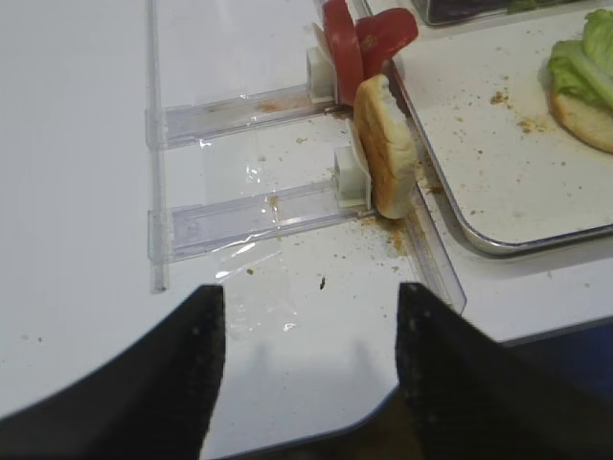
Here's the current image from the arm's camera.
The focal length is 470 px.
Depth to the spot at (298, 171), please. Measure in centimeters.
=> 33.1
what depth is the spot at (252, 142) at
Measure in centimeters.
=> 34.6
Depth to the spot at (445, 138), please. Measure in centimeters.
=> 32.3
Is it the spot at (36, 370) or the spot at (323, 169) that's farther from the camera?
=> spot at (323, 169)
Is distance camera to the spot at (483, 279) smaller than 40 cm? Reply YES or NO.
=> YES
